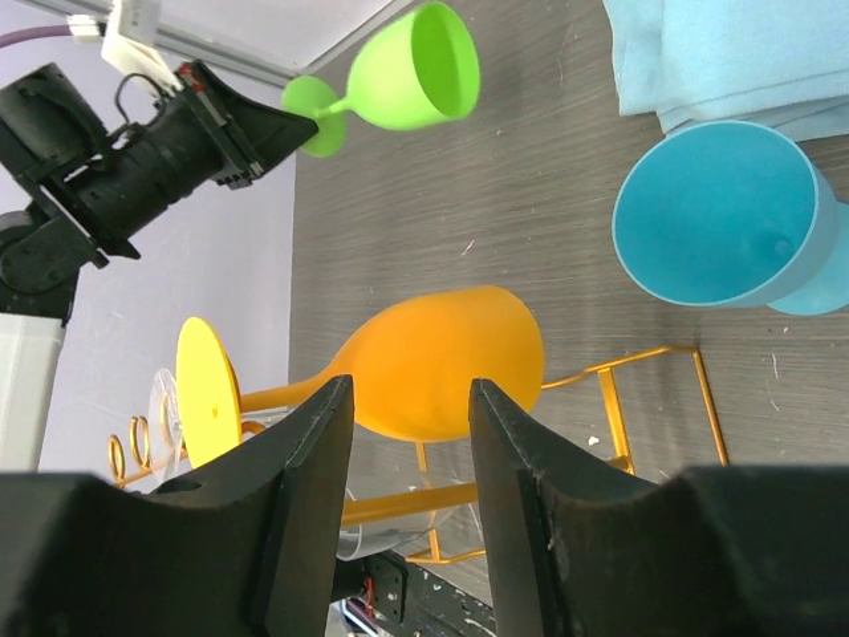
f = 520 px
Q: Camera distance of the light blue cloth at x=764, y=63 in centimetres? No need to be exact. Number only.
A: 31
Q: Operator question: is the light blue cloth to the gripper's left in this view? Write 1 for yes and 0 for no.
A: 0
